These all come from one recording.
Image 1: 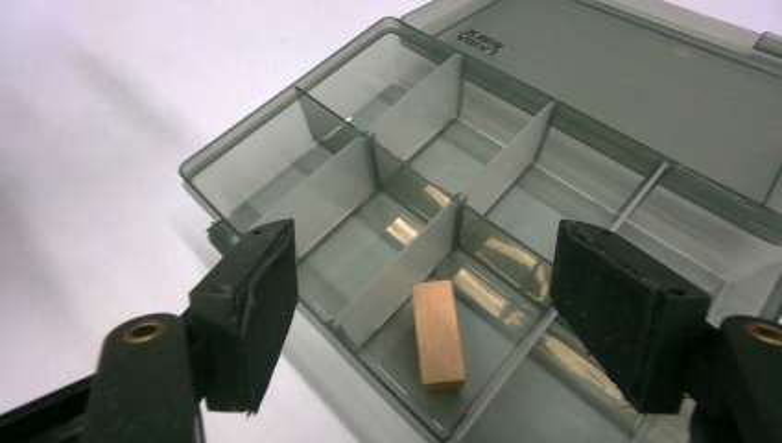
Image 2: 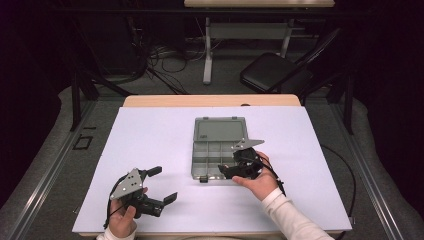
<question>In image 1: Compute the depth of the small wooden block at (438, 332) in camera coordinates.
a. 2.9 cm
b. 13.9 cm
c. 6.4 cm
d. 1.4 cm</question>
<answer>b</answer>
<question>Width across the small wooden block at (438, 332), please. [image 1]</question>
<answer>1.5 cm</answer>
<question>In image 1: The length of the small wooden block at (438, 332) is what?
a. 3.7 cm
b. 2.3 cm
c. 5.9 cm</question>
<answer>a</answer>
